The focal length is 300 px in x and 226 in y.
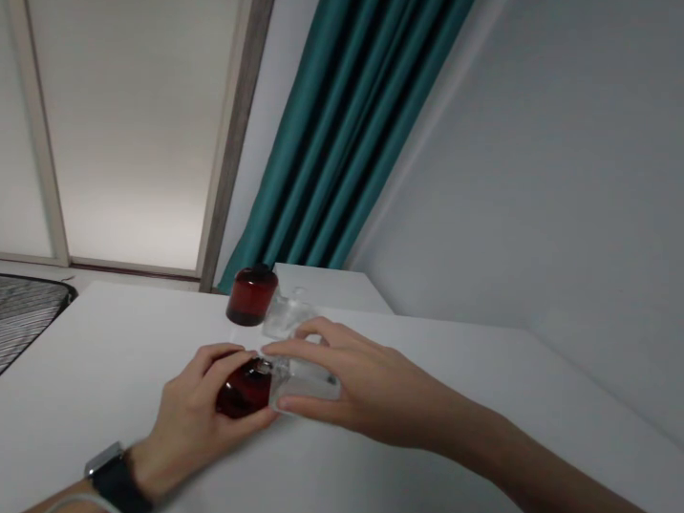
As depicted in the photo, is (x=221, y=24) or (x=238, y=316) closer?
(x=238, y=316)

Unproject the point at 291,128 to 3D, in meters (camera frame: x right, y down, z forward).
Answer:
(-0.159, -0.569, 0.960)

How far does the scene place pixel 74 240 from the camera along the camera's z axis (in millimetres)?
1305

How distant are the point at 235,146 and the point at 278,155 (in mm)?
205

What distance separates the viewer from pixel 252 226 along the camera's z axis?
4.023 ft

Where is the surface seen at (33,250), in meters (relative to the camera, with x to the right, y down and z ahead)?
(-1.734, -0.021, 1.282)

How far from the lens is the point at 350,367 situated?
0.834ft

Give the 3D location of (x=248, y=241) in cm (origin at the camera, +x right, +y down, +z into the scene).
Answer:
(-40.4, -8.3, 128.8)

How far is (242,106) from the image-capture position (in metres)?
0.965

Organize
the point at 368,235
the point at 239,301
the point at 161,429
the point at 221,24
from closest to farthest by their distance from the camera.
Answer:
the point at 161,429
the point at 239,301
the point at 221,24
the point at 368,235

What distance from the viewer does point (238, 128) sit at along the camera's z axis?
1008 mm

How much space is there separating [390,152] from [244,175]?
53.7cm

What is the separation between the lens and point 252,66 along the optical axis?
89.2 centimetres

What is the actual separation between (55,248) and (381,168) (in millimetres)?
1795

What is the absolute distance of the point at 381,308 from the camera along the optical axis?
1.339 meters

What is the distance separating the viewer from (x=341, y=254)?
4.663 ft

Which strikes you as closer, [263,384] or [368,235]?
[263,384]

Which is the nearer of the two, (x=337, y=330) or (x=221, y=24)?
(x=337, y=330)

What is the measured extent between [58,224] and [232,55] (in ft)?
4.496

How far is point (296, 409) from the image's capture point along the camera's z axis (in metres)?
0.254

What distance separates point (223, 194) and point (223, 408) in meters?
1.125

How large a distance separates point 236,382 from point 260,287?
220mm

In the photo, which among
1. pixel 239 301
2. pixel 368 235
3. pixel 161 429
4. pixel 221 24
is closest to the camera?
pixel 161 429
